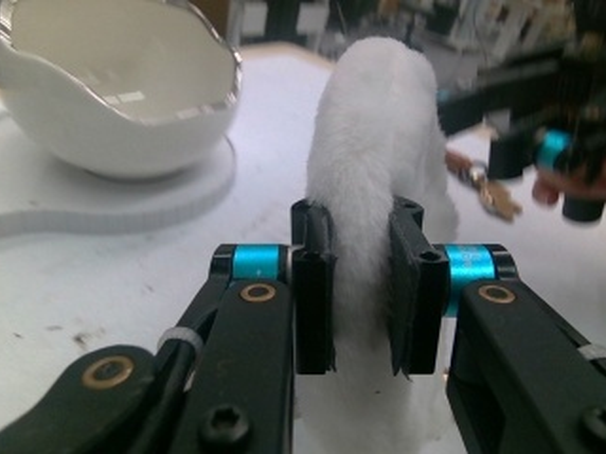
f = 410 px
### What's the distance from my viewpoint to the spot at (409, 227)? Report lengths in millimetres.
Approximately 92 millimeters.

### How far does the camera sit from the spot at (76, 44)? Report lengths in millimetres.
Approximately 266 millimeters.

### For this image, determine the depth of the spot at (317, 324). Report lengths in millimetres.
Approximately 87 millimeters.

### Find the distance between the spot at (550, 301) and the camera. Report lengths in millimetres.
Approximately 286 millimeters.

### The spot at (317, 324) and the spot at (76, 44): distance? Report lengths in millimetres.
Approximately 270 millimeters.

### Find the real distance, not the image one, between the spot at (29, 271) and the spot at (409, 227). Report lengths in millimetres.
Approximately 205 millimeters.

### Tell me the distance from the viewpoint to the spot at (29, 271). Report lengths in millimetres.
Approximately 214 millimeters.

